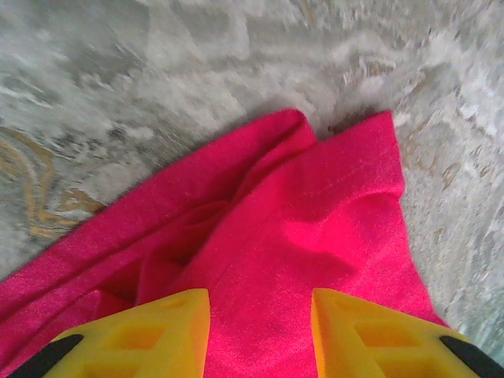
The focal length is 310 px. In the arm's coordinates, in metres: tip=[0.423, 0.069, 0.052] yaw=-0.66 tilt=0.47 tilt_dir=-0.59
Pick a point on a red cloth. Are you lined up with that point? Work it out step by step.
Red cloth: at (273, 214)
Spot straight below the gripper: (227, 258)
Offset right in the image ≈ 0.021 m
Offset up in the image ≈ 0.012 m
Image right, in the arm's axes = (cos(yaw), sin(yaw)) = (cos(-0.66), sin(-0.66)) = (0.790, -0.613)
Image up, in the arm's axes = (-sin(yaw), cos(yaw)) = (0.613, 0.790)
Move = offset right · image right + offset up · image up = 0.021 · (0.790, -0.613) + 0.012 · (0.613, 0.790) = (0.024, -0.003) m
Target = tip + move = (0.423, 0.069) + (0.024, -0.003) = (0.447, 0.066) m
Distance to move = √(0.024² + (-0.003)²) = 0.024 m
Lined up (within 0.02 m)? 0.024 ≥ 0.02, so no
